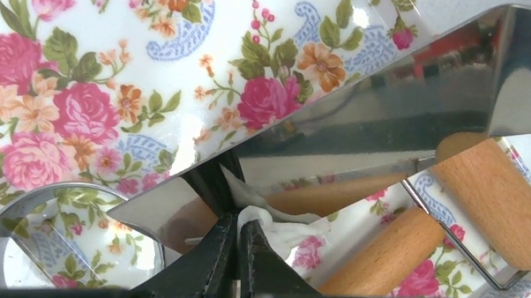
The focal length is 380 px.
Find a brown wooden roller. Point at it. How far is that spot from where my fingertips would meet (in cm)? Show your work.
Where the fingertips would meet: pixel (239, 222), depth ≈ 14.9 cm
Brown wooden roller: pixel (479, 176), depth ≈ 17.5 cm
Ahead = object depth - fingertip depth = 17.5 - 14.9 = 2.6 cm
Right of the fingertips ≈ 11.0 cm
Down from the fingertips ≈ -1.8 cm
Distance = √(ahead² + right² + down²) = √(2.6² + 11.0² + (-1.8)²) = 11.4 cm
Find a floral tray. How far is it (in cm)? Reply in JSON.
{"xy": [56, 62], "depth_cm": 17.8}
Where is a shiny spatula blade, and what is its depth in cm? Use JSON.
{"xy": [520, 73], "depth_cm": 11.9}
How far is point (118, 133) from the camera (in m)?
0.184
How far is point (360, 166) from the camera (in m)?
0.141
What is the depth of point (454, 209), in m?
0.205
